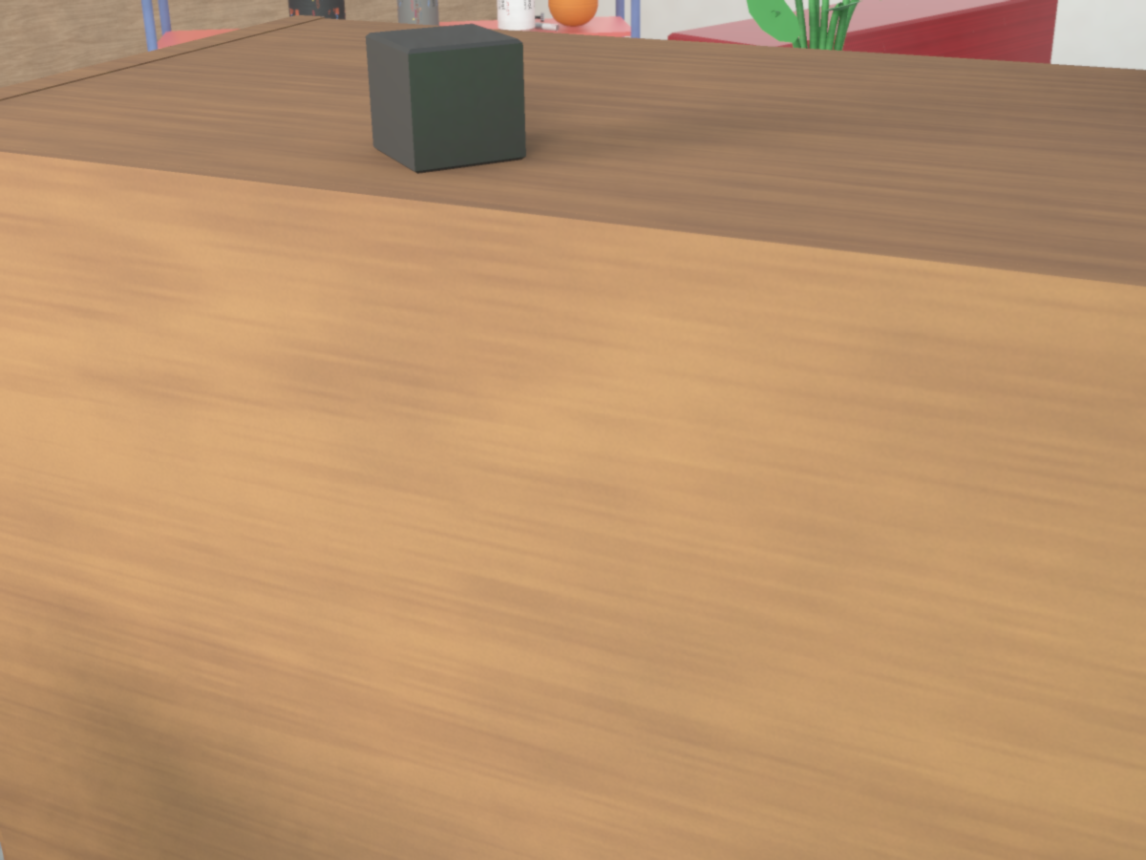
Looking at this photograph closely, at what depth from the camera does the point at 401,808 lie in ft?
1.20

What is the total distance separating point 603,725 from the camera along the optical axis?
1.075 feet

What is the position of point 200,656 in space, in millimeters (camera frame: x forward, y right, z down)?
(378, -97, 59)

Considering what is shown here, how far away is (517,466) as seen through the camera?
1.018 feet

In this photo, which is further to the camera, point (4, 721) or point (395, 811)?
point (4, 721)

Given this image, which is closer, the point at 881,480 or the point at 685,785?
the point at 881,480

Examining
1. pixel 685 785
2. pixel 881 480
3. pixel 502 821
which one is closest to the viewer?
pixel 881 480

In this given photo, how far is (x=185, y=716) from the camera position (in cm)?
39.0

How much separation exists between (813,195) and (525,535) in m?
0.10

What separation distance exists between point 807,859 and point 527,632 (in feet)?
0.26

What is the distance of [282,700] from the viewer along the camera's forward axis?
37.1cm

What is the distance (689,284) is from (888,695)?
0.09m

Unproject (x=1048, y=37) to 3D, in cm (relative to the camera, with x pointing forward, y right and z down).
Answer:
(205.0, 67.1, -55.4)

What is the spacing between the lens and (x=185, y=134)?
1.162 ft

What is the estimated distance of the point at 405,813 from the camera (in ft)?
1.20

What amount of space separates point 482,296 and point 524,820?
0.434 feet

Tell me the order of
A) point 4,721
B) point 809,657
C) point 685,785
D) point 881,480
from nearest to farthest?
point 881,480
point 809,657
point 685,785
point 4,721

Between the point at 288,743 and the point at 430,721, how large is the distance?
0.05 m

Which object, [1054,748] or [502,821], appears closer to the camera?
[1054,748]

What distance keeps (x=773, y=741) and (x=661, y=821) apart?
39mm

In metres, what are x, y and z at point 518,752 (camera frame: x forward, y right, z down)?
(0.342, -0.013, 0.076)

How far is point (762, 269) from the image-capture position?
26.9 cm

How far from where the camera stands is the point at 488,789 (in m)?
0.35
